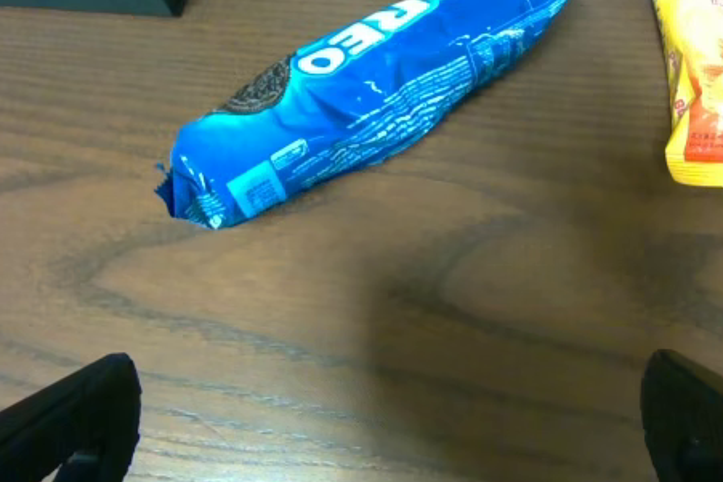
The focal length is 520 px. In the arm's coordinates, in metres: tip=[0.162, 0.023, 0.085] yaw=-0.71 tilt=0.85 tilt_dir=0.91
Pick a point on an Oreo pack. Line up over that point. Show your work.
Oreo pack: pixel (374, 77)
Spot straight below the gripper: (398, 413)
Gap right in the image: about -0.006 m
Gap up in the image: about 0.115 m
Image right, in the arm's axes = (cos(yaw), sin(yaw)) = (cos(-0.71), sin(-0.71)) = (0.758, -0.652)
Image up, in the arm's axes = (-sin(yaw), cos(yaw)) = (0.652, 0.758)
Move = gap right * image right + gap up * image up = -0.006 * (0.758, -0.652) + 0.115 * (0.652, 0.758) = (0.070, 0.091) m
Goal = tip + move = (0.162, 0.023) + (0.070, 0.091) = (0.232, 0.114) m
Distance to move = sqrt(0.070^2 + 0.091^2) = 0.115 m
Lined up already (within 0.02 m)? 0.115 >= 0.02, so no
